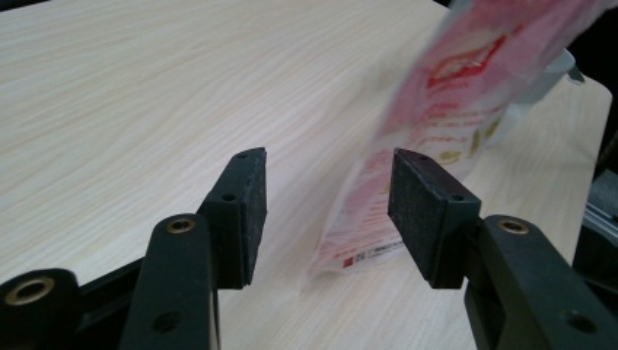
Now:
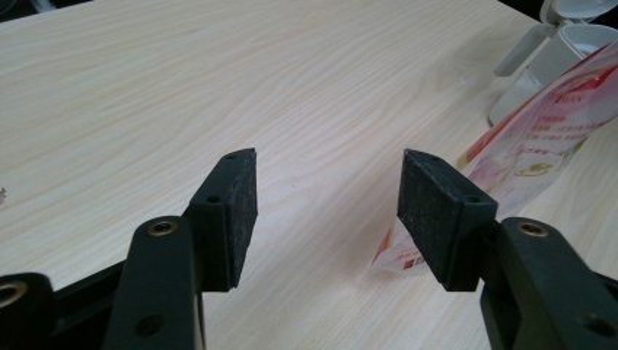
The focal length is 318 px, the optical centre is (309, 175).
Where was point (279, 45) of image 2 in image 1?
[218, 51]
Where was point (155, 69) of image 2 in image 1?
[82, 79]
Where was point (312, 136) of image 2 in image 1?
[253, 140]
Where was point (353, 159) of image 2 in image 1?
[295, 161]
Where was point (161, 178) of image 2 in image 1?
[88, 195]
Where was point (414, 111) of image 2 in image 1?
[357, 110]
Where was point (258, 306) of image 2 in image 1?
hidden
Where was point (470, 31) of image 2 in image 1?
[410, 30]
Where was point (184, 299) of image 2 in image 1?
on the gripper
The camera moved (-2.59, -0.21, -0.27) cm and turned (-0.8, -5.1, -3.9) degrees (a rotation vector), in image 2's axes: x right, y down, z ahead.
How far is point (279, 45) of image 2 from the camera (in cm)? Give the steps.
Match in image 1: (218, 51)
Lens distortion: small
With the camera's turn undone = (218, 51) rotated by (0.8, 5.1, 3.9) degrees = (256, 44)
Parallax in x = 256 − 279 = -23 px
Pixels from centre = 256 − 309 = -53 px
Depth = (focal length × move right − pixels from centre × move ahead) / parallax = (318 × (-2.59) − (-53) × (-0.27)) / (-23) = (-823.62 − 14.31) / (-23) = -837.93 / (-23) = 36.4 cm
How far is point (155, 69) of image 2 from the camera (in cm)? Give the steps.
Match in image 1: (82, 79)
Lens distortion: small
With the camera's turn undone = (82, 79) rotated by (0.8, 5.1, 3.9) degrees = (128, 66)
Parallax in x = 128 − 155 = -27 px
Pixels from centre = 128 − 309 = -181 px
Depth = (focal length × move right − pixels from centre × move ahead) / parallax = (318 × (-2.59) − (-181) × (-0.27)) / (-27) = (-823.62 − 48.87) / (-27) = -872.49 / (-27) = 32.3 cm
